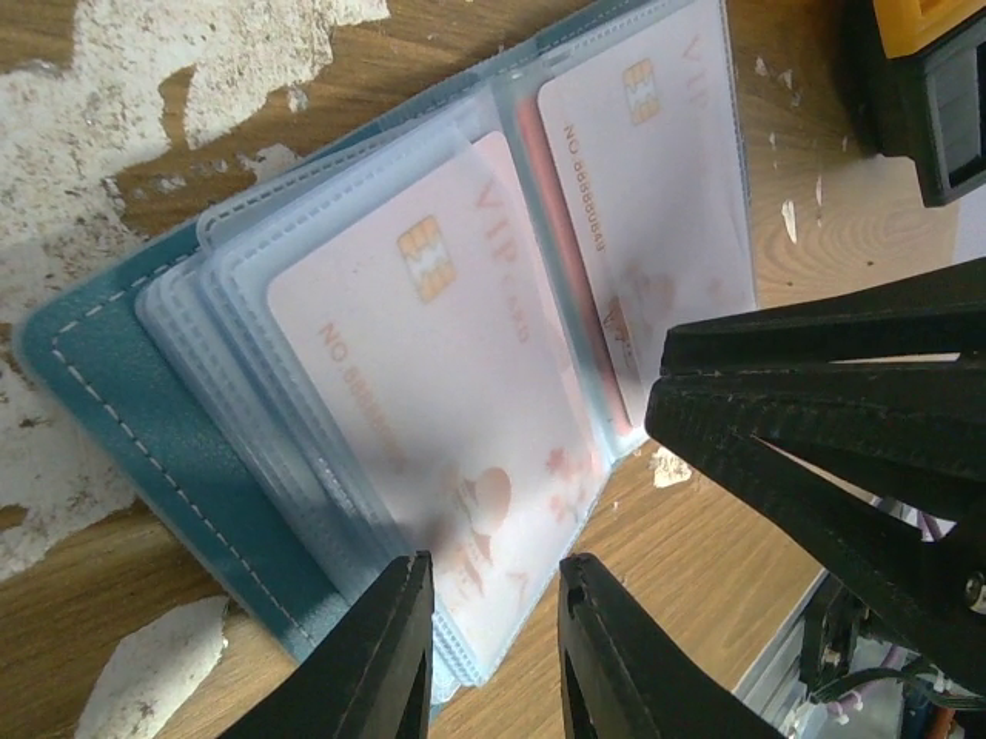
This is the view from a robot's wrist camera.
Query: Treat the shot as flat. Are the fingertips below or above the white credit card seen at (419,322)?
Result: Below.
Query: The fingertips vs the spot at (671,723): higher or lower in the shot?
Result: Higher.
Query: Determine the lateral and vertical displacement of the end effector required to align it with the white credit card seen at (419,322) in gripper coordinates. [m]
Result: Left by 0.012 meters, then up by 0.039 meters.
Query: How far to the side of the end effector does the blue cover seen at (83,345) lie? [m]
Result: Left by 0.048 meters.
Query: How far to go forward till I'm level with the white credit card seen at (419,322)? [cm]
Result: 1.6 centimeters.
